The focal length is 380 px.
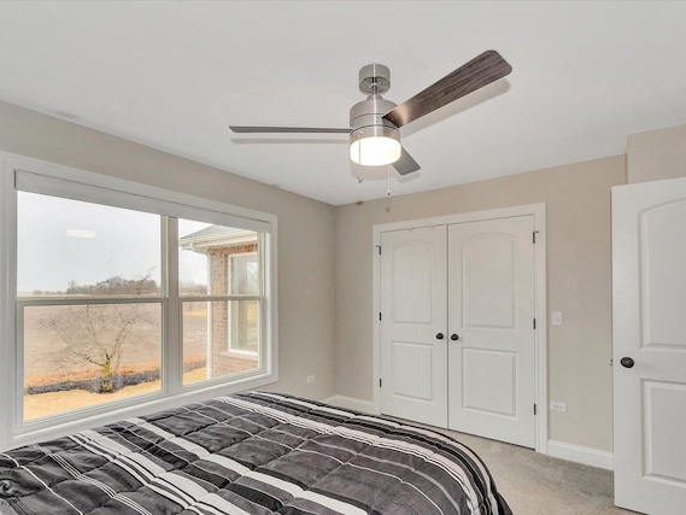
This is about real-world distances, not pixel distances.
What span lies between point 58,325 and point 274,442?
1725 mm

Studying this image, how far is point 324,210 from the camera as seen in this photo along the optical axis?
15.1 ft

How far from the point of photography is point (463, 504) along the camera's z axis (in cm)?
130

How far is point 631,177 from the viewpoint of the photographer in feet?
8.45

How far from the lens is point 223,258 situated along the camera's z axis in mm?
3552

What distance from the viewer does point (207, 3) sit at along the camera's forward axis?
145cm

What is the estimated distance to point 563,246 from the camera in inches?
126

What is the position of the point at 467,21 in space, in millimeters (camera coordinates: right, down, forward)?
(501, -950, 1512)

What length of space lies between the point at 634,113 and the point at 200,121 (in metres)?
2.70

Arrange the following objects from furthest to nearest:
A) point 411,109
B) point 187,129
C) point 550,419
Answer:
point 550,419 > point 187,129 > point 411,109

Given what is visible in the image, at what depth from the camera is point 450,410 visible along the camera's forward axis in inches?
147

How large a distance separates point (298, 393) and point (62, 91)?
3.28m

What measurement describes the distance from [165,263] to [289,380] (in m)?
1.79

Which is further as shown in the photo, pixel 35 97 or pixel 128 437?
pixel 35 97

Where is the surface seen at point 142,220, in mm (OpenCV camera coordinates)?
(-1499, -280, 2909)

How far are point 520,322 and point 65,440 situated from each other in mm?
3277

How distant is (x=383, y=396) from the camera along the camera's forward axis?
4.24 m

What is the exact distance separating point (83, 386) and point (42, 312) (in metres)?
0.55

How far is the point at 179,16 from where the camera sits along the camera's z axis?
152 centimetres

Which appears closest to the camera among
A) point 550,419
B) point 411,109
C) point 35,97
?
point 411,109

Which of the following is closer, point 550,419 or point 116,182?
point 116,182

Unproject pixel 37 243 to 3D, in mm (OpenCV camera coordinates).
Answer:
(-1851, -88, 2376)

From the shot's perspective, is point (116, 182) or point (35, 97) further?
point (116, 182)
